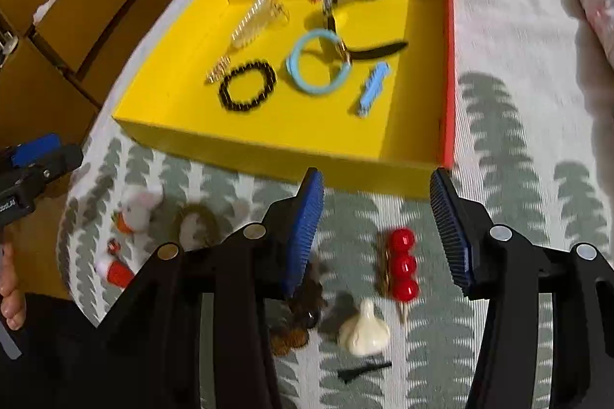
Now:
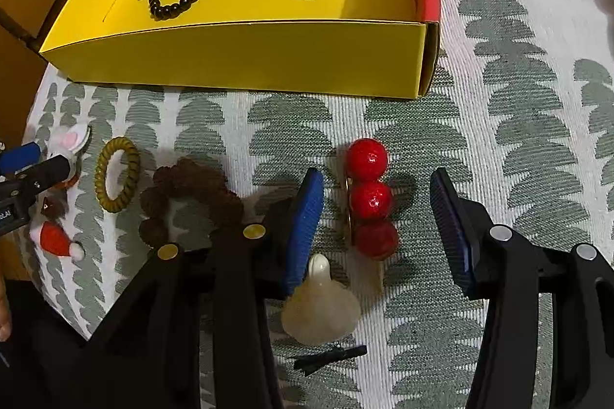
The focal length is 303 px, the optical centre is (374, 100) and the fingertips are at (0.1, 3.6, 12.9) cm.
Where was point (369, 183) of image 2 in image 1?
[402, 255]
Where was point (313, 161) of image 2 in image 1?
[364, 239]
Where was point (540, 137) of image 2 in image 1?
[522, 224]
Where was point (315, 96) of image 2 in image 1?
[366, 194]
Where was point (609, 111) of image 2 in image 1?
[581, 201]
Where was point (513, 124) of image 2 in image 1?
[502, 215]
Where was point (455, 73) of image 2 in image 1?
[463, 180]
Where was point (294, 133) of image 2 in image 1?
[350, 218]
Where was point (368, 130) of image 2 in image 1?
[402, 219]
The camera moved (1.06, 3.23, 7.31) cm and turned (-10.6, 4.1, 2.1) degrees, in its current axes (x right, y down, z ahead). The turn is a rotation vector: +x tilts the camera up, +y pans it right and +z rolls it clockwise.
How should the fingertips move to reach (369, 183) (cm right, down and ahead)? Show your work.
Match in image 1: (402, 255)
Lens distortion: too large to triangulate
Estimated depth ≈ 12.8 cm
Right of the camera = (x − centre x) × depth / focal length = (369 − 374) × 12.8 / 303 = -0.2 cm
Down from the camera = (y − centre y) × depth / focal length = (183 − 100) × 12.8 / 303 = 3.5 cm
From the fingertips = (right, down, depth) − fingertips = (-0.2, 3.5, 12.8) − (0.1, 3.6, 12.9) = (-0.3, -0.1, -0.1) cm
Between the fingers? yes
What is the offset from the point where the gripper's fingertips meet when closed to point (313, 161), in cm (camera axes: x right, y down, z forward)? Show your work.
Match in image 1: (364, 239)
Lens distortion: small
Corrected for the turn = (364, 239) rotated by (10.6, -4.1, -2.1) degrees = (347, 177)
Parallax in x = 347 − 313 = 34 px
Pixels from centre = 347 − 374 = -27 px
Depth = (focal length × move right − pixels from centre × move ahead) / parallax = (303 × 1.06 − (-27) × 7.31) / 34 = (321.18 − (-197.37)) / 34 = 518.55 / 34 = 15.3 cm
Right of the camera = (x − centre x) × depth / focal length = (313 − 374) × 15.3 / 303 = -3.1 cm
Down from the camera = (y − centre y) × depth / focal length = (161 − 100) × 15.3 / 303 = 3.1 cm
From the fingertips = (right, down, depth) − fingertips = (-3.1, 3.1, 15.3) − (0.1, 3.6, 12.9) = (-3.2, -0.5, 2.4) cm
Between the fingers? no
